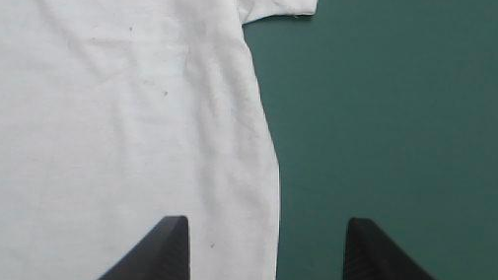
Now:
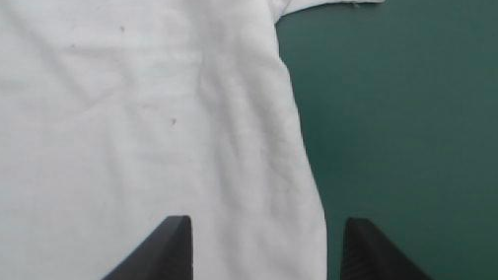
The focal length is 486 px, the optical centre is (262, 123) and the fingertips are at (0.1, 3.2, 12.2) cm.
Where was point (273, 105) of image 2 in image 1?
[240, 74]
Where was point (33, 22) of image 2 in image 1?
[64, 22]
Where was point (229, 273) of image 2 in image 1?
[205, 205]
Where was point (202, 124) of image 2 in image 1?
[187, 95]
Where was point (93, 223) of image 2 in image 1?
[99, 169]
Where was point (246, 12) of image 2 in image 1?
[221, 12]
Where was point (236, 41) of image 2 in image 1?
[214, 33]
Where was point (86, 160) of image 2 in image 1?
[97, 121]
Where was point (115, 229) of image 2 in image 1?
[117, 173]
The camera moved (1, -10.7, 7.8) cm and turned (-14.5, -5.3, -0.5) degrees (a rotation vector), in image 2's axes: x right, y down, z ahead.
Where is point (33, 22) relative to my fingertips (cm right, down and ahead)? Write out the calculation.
Match in image 1: (64, 22)
Lens distortion: small
Corrected for the turn = (64, 22) rotated by (14.5, 5.3, 0.5) degrees = (101, -112)
Shift in y = -112 − 22 = -134 px
Pixels from centre = -112 − 123 = -235 px
Depth = (focal length × move down − pixels from centre × move ahead) ÷ shift = (486 × (-10.7) − (-235) × 7.8) ÷ (-134) = (-5200.2 − (-1833)) ÷ (-134) = -3367.2 ÷ (-134) = 25.1 cm
Right of the camera = (x − centre x) × depth ÷ focal length = (33 − 262) × 25.1 ÷ 486 = -11.8 cm
Down from the camera = (y − centre y) × depth ÷ focal length = (22 − 123) × 25.1 ÷ 486 = -5.2 cm
Offset = (right, down, depth) − fingertips = (-11.8, -5.2, 25.1) − (0.1, 3.2, 12.2) = (-11.9, -8.4, 12.9) cm
Between the fingers? no
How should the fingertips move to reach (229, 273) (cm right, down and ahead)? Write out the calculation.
Match in image 1: (205, 205)
Lens distortion: small
Corrected for the turn = (205, 205) rotated by (14.5, 5.3, 0.5) degrees = (251, 81)
Shift in y = 81 − 273 = -192 px
Pixels from centre = 81 − 123 = -42 px
Depth = (focal length × move down − pixels from centre × move ahead) ÷ shift = (486 × (-10.7) − (-42) × 7.8) ÷ (-192) = (-5200.2 − (-327.6)) ÷ (-192) = -4872.6 ÷ (-192) = 25.4 cm
Right of the camera = (x − centre x) × depth ÷ focal length = (229 − 262) × 25.4 ÷ 486 = -1.7 cm
Down from the camera = (y − centre y) × depth ÷ focal length = (273 − 123) × 25.4 ÷ 486 = 7.8 cm
Offset = (right, down, depth) − fingertips = (-1.7, 7.8, 25.4) − (0.1, 3.2, 12.2) = (-1.8, 4.6, 13.2) cm
Between the fingers? no
